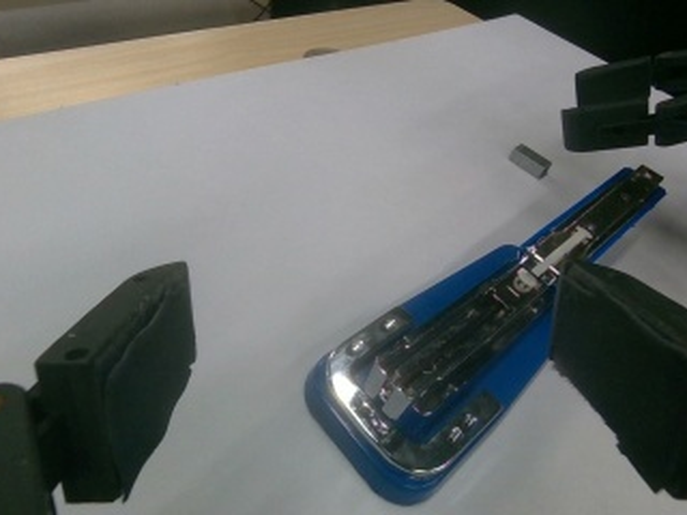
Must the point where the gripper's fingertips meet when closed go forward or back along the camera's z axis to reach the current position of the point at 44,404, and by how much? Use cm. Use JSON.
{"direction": "back", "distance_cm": 4.9}

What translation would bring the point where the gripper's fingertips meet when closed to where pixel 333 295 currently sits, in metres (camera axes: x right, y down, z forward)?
(-0.010, 0.009, 0.091)

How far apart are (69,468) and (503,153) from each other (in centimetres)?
30.5

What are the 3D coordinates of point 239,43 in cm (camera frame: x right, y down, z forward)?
(-8.7, -17.9, 38.6)

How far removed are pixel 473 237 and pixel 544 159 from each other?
0.313ft

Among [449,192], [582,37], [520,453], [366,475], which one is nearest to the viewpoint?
[366,475]

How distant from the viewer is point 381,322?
0.584 feet

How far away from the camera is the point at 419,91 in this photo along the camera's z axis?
348mm

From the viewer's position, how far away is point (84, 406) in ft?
0.21

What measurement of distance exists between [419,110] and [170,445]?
0.876ft

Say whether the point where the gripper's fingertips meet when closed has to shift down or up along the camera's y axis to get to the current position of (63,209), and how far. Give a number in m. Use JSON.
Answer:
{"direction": "up", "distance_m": 0.029}

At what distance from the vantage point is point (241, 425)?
0.518 feet

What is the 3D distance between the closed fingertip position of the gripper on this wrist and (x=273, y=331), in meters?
0.08

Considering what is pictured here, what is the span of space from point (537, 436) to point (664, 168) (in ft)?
0.87

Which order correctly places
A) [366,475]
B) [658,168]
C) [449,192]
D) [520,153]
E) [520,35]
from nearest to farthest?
[366,475] < [449,192] < [520,153] < [658,168] < [520,35]

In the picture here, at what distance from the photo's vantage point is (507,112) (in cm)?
35.5

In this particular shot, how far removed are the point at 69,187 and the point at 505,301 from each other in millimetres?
200

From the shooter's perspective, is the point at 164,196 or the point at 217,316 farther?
the point at 164,196

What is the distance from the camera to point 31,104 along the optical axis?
0.28 m

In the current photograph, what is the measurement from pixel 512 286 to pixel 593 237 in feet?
0.19

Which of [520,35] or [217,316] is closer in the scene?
[217,316]

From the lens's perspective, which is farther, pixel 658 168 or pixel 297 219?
pixel 658 168

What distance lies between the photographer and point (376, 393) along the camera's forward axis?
14.8cm

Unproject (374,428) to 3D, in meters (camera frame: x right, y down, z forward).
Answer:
(0.010, 0.055, 0.150)

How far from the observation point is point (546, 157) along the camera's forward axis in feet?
1.00

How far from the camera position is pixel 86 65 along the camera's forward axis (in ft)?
1.05

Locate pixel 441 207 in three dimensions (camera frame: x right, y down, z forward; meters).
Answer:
(0.054, -0.028, 0.262)
